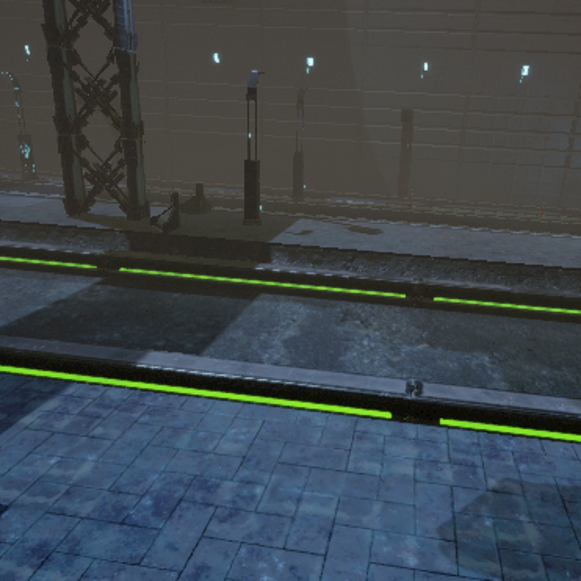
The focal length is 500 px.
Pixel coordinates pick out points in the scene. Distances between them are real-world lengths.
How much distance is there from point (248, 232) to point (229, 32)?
666 inches

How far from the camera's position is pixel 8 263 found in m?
17.7

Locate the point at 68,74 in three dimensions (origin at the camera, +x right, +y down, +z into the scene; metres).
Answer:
(-7.99, -7.94, 19.45)

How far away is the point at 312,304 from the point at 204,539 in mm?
9890

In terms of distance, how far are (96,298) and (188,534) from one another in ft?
36.0

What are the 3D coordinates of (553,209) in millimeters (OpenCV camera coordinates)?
(15125, -4668, 26953)

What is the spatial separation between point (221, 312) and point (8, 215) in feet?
37.6

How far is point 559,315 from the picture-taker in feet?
44.3

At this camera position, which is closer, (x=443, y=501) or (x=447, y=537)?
(x=447, y=537)

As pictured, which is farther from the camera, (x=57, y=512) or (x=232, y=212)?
(x=232, y=212)

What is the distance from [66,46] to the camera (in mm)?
19225

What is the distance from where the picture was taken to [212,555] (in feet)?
16.1

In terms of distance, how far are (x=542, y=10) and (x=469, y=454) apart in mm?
27566

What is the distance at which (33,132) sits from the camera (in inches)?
1364

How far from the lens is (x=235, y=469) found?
6.08m

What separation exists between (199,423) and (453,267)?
11.2 m

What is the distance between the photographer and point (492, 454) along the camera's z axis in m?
6.19

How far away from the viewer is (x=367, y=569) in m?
4.66

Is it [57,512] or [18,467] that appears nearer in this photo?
[57,512]

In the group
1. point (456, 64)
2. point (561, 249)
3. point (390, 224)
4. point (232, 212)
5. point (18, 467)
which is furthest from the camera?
point (456, 64)

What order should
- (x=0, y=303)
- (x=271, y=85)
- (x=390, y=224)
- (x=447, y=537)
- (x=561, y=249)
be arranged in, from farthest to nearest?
(x=271, y=85) → (x=390, y=224) → (x=561, y=249) → (x=0, y=303) → (x=447, y=537)

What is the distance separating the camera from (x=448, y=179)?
28.9 meters

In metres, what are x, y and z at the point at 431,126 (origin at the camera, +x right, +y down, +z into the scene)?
(8.28, -9.55, 28.13)
